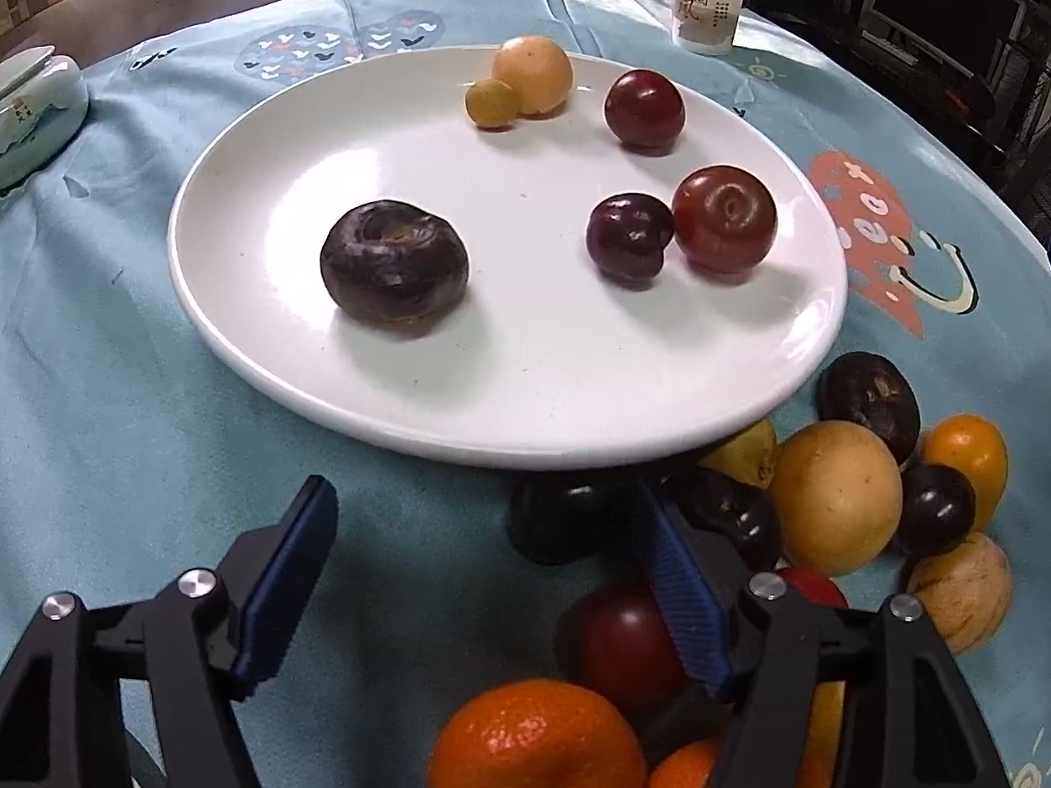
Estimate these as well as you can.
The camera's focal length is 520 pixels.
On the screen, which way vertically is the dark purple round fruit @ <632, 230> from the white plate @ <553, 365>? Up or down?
up
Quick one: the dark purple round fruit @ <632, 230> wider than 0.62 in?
yes
